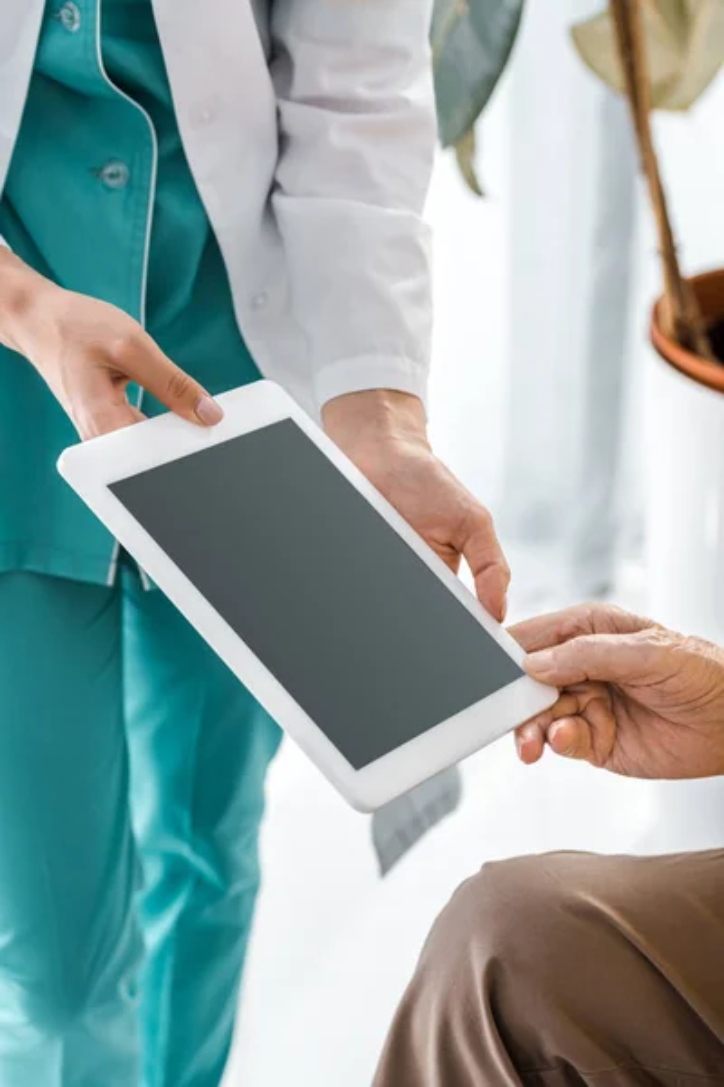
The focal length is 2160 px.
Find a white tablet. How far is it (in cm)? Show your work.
Location: (312, 589)
Edges: (134, 426), (482, 745)
Size in the image = sqrt((482 - 134)^2 + (745 - 426)^2) = 472 px
Physical size ≈ 23.3 cm
Distance = focal length * physical size / size in the image = 2160 * 23.3 / 472 = 106.6 cm
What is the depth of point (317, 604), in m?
1.07
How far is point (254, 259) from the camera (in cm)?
122.4
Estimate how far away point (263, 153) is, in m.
1.22
